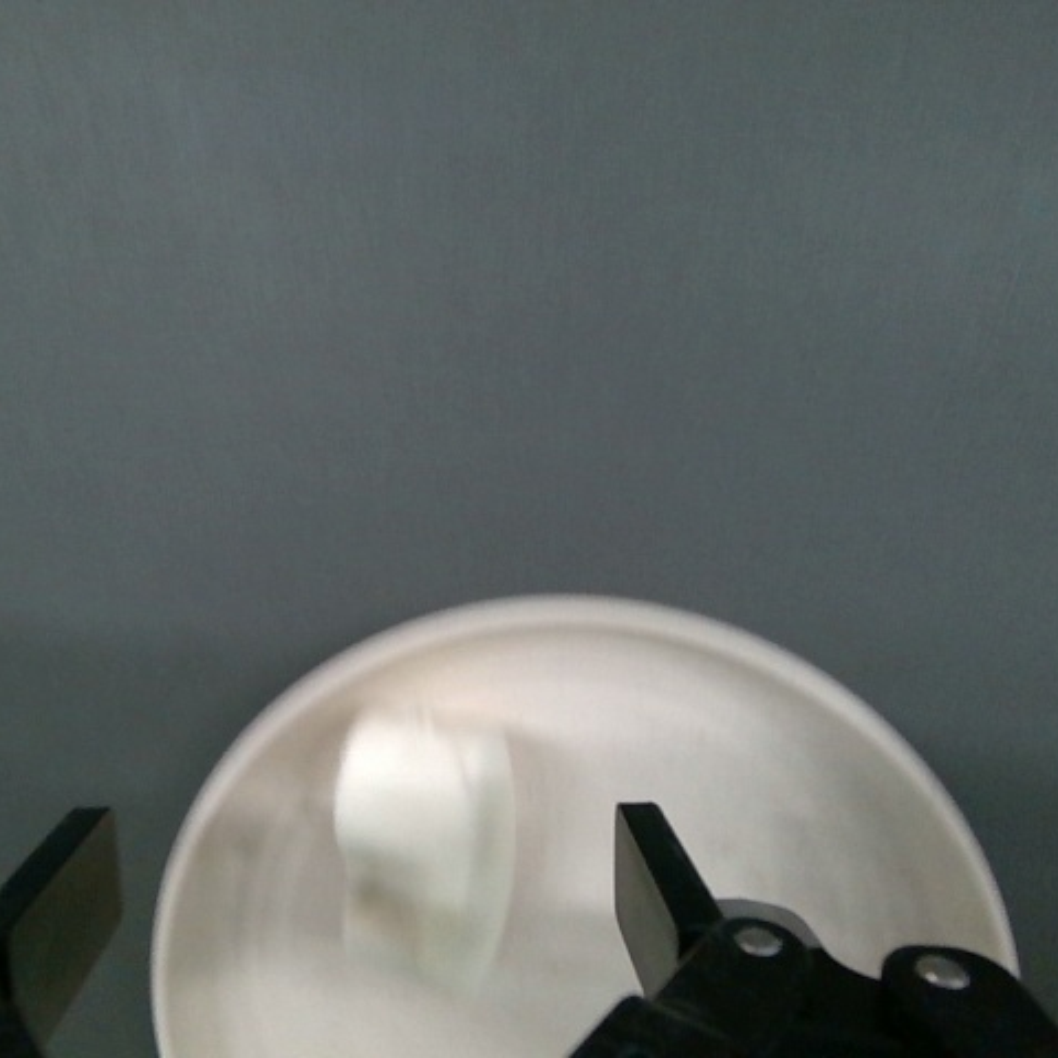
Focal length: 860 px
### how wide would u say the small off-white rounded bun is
4.3 centimeters.

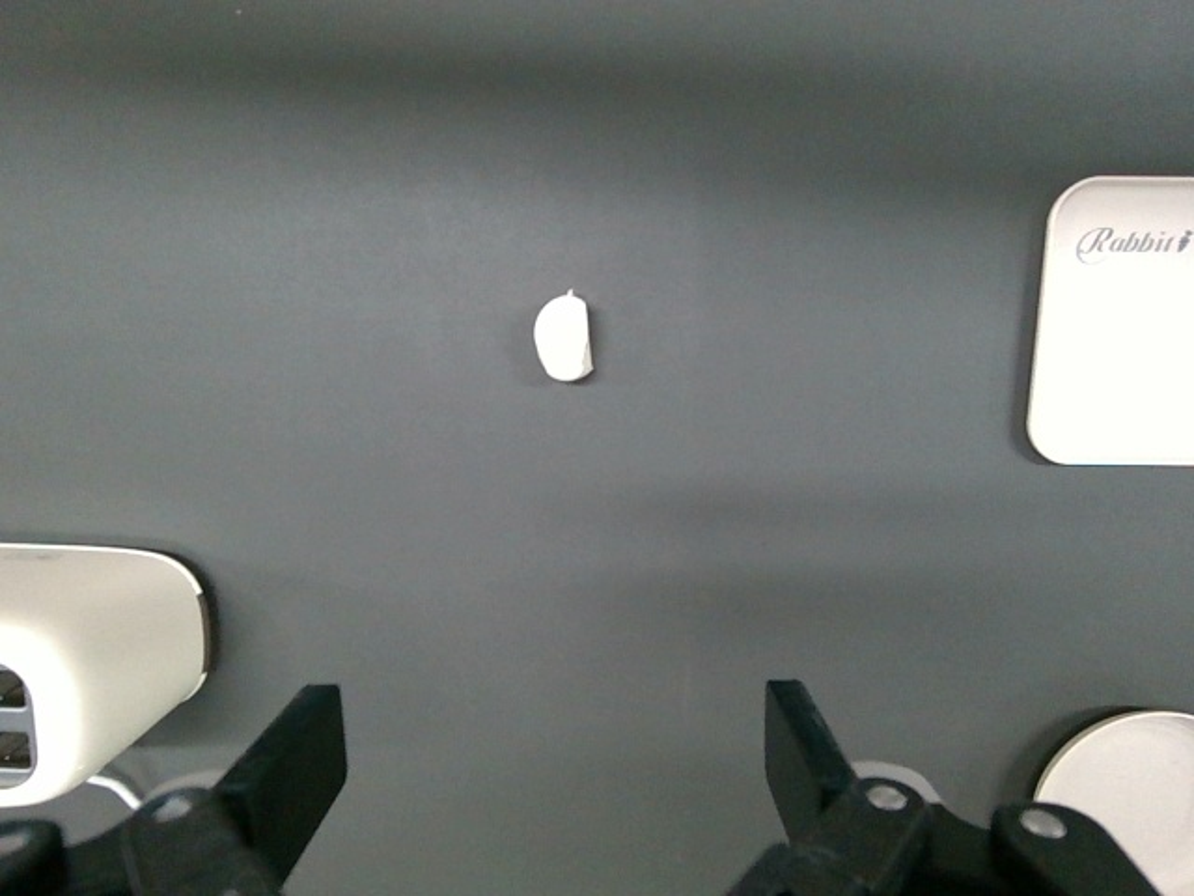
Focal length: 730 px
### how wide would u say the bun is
4.2 centimeters.

